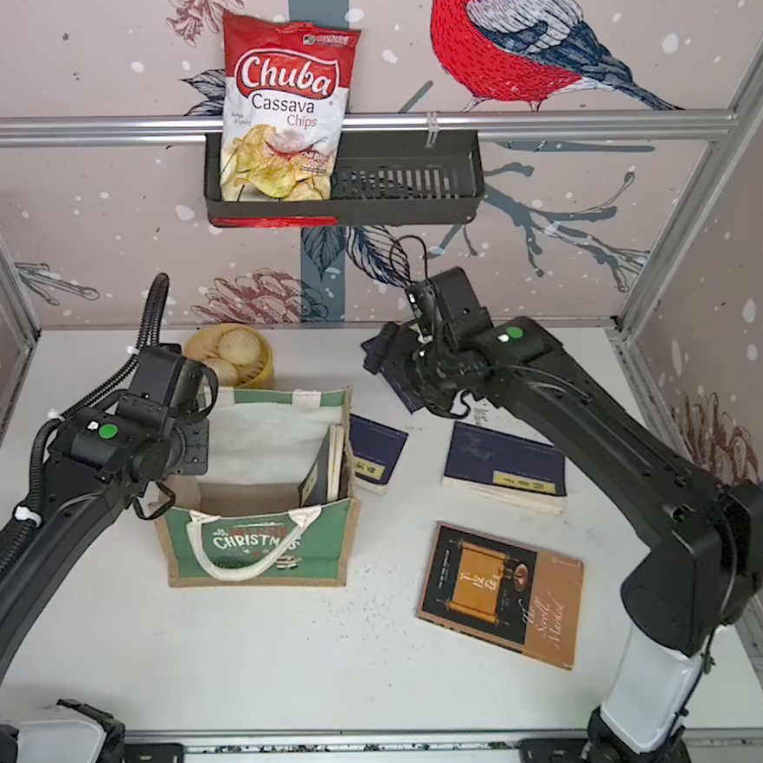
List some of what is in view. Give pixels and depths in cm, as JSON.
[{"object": "navy blue hardcover book", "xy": [467, 459], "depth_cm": 102.8}, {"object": "brown and black cover book", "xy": [496, 590], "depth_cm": 87.8}]
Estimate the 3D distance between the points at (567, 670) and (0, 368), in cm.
106.9
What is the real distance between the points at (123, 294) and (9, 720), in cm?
84.3
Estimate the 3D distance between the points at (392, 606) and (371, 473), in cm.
20.7
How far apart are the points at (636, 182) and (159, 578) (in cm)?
99.0
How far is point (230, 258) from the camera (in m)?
1.171
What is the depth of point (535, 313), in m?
1.267
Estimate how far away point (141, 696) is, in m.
0.815
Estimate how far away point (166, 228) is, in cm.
112.2
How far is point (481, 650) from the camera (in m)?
0.845
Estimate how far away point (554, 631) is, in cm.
84.6
